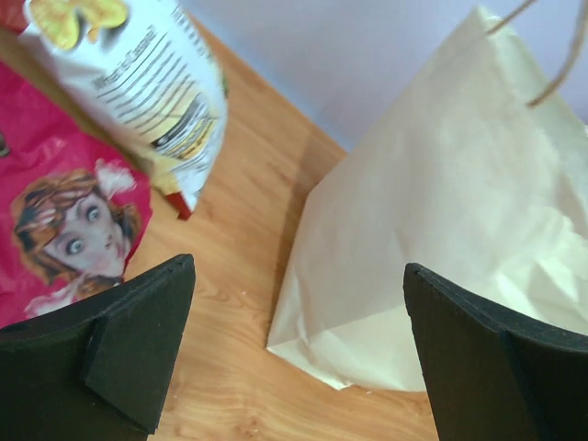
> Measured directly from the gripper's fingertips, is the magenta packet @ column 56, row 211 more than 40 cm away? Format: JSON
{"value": false}
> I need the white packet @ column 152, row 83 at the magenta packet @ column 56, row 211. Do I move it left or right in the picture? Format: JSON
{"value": "left"}
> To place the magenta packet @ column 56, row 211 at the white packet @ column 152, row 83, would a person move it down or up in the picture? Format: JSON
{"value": "up"}
